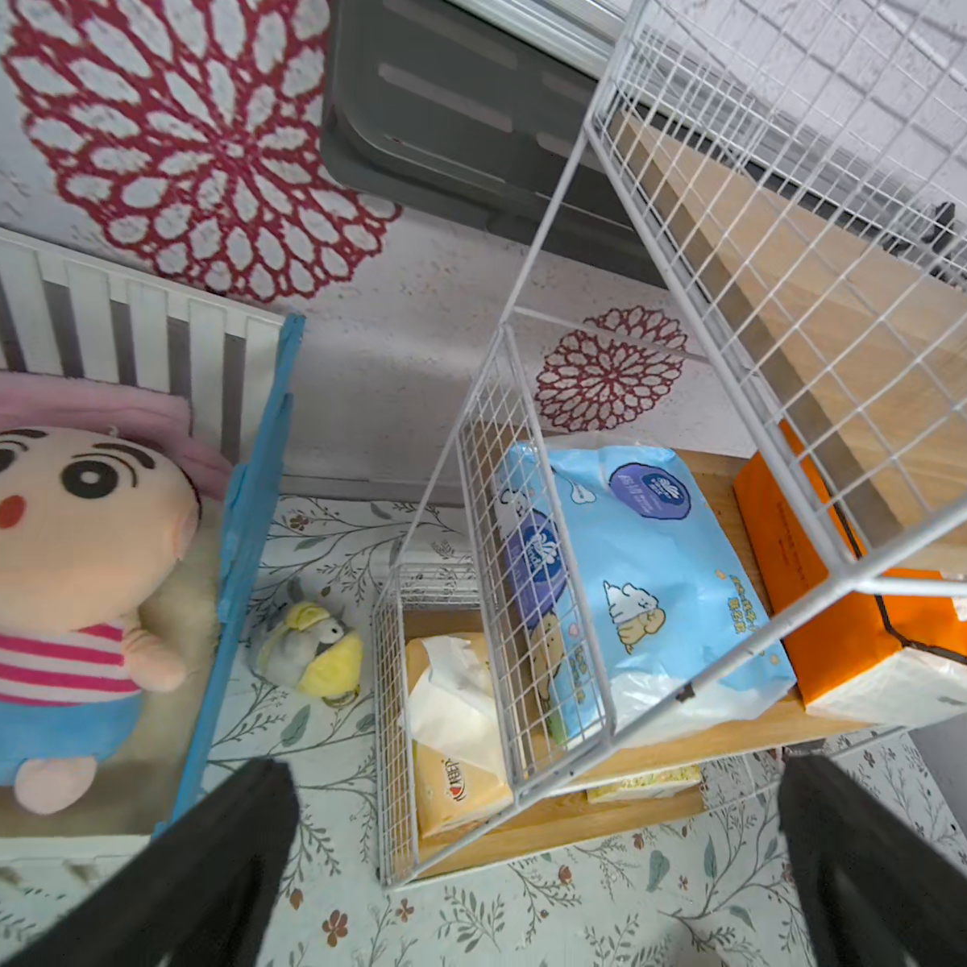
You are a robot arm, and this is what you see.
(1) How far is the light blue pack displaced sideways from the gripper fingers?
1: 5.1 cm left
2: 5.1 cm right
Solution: 2
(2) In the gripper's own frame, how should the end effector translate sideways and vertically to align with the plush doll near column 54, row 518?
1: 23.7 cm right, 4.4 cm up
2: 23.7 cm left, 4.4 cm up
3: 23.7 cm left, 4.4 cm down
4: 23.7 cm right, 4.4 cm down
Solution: 3
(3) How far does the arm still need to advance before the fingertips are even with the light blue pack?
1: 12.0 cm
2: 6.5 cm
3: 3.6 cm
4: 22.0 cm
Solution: 1
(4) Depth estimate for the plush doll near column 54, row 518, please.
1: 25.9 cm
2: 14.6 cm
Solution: 1
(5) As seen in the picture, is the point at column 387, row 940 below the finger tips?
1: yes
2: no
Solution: 1
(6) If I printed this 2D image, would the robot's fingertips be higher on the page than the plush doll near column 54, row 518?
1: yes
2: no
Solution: 2
